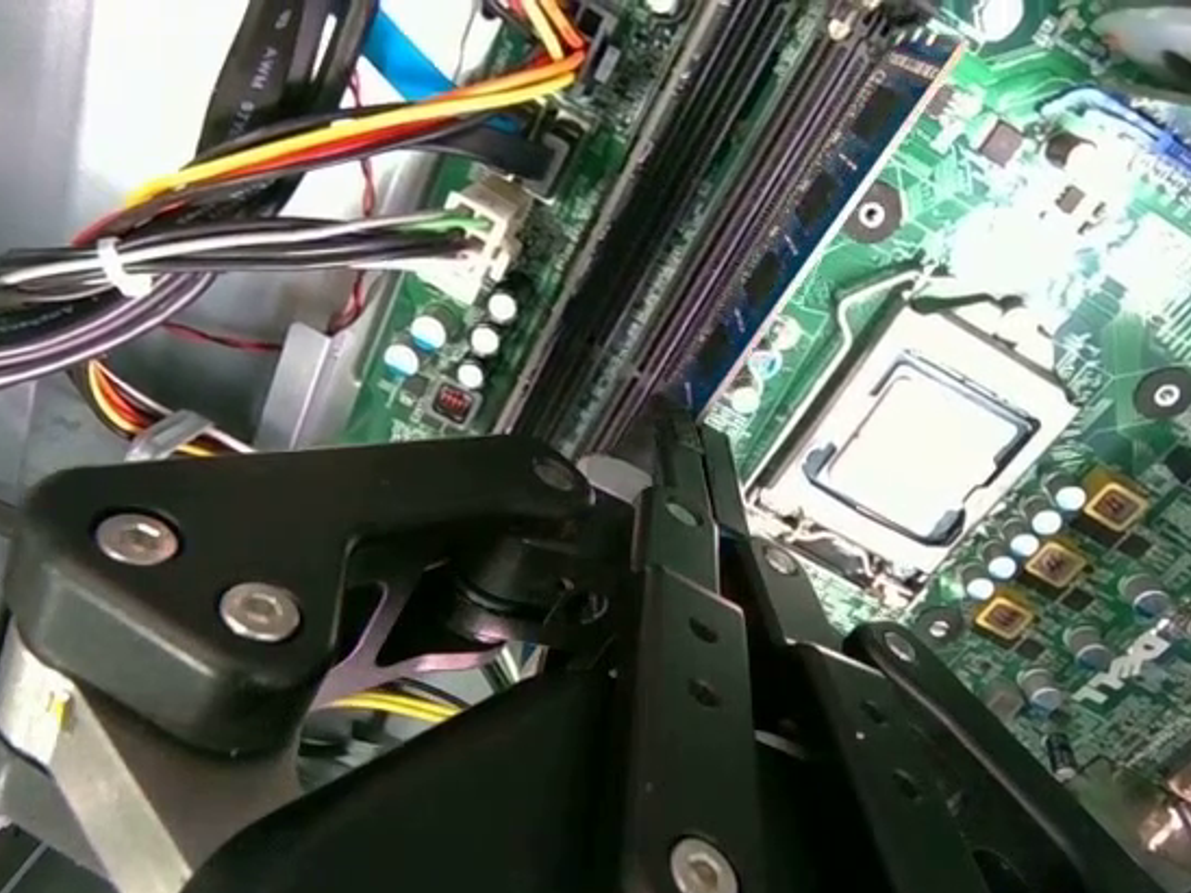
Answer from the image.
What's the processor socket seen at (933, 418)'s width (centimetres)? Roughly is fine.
6
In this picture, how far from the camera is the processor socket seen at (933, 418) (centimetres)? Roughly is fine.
19
